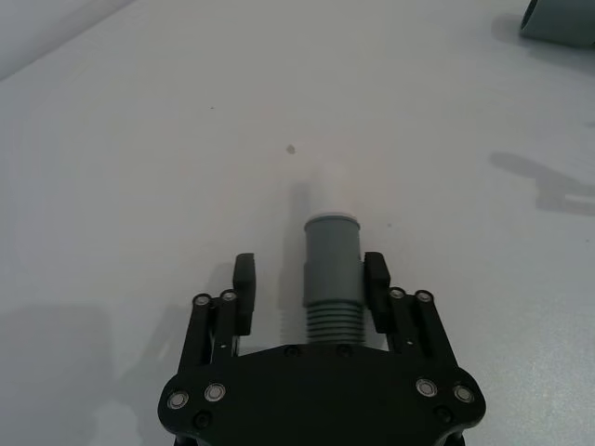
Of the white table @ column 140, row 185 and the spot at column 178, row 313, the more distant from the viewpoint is the white table @ column 140, row 185.
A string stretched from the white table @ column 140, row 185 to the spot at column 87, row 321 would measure 3 inches.
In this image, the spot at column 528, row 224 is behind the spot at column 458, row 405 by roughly 4 inches.
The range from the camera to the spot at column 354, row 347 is 4 inches.
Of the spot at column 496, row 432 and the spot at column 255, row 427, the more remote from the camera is the spot at column 496, row 432.
